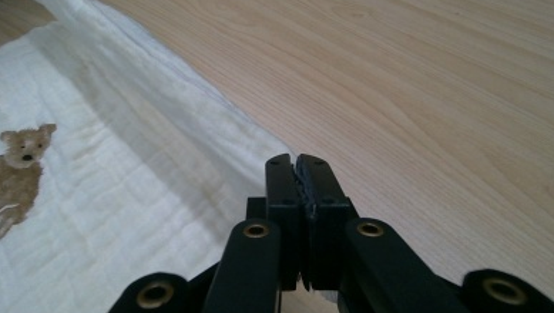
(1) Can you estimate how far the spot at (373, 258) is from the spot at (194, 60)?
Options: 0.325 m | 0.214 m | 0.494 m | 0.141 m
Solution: 0.214 m
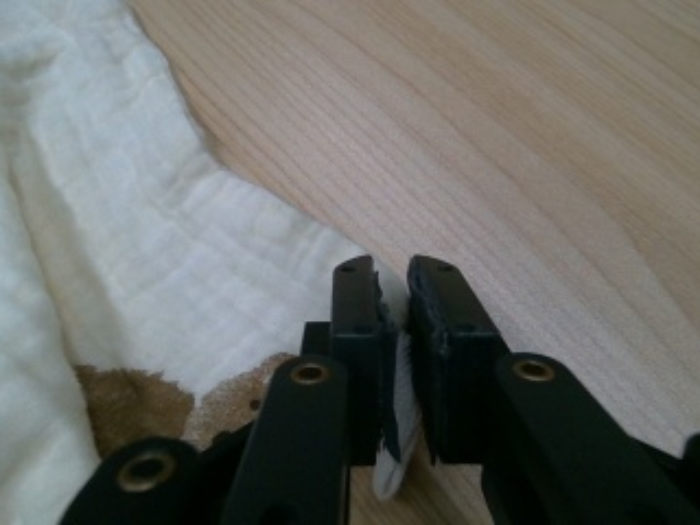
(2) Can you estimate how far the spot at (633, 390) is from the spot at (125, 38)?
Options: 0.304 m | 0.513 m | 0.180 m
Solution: 0.180 m
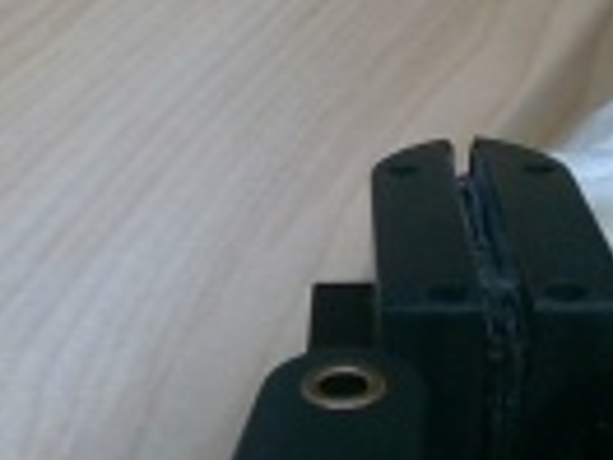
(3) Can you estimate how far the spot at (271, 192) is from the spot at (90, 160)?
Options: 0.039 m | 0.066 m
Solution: 0.039 m
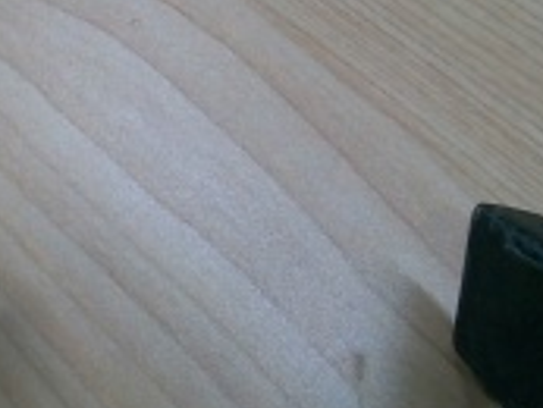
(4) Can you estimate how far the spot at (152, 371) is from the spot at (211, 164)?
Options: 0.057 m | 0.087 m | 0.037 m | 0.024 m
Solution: 0.037 m
